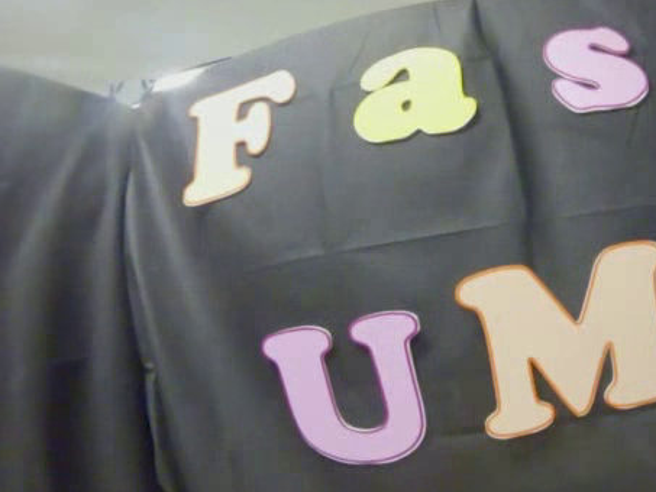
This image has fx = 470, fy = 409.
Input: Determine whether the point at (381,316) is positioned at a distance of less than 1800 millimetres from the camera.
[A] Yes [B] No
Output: [A]
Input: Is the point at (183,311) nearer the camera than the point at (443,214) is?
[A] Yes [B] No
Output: [B]
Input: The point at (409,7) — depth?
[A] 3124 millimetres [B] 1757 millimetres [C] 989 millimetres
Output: [C]
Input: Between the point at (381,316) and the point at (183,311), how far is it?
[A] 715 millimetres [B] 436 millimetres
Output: [B]
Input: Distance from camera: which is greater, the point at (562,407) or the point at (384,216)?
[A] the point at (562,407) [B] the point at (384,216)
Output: [B]
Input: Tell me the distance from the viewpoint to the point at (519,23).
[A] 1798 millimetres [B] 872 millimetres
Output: [B]
